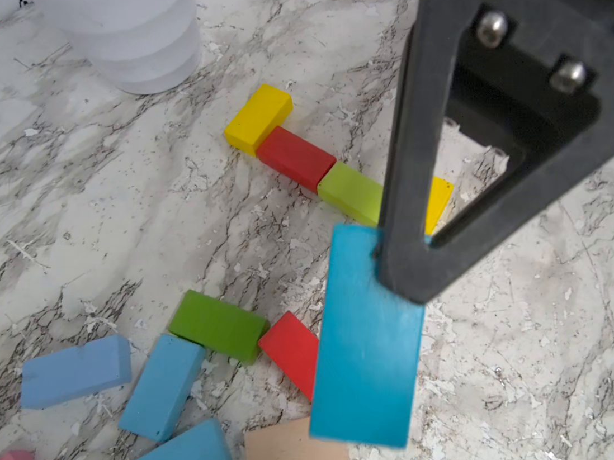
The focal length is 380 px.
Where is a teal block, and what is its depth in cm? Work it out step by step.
Pixel: (367, 336)
Edges: (321, 330), (420, 342)
Size in pixels = √((420 - 321)² + (342 - 330)²) = 100 px
Physical size ≈ 2.6 cm
Depth = focal length × physical size / size in pixels = 380 × 2.6 / 100 = 9.9 cm
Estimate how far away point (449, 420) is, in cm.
24.4
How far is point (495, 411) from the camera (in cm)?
24.6
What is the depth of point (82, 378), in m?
0.239
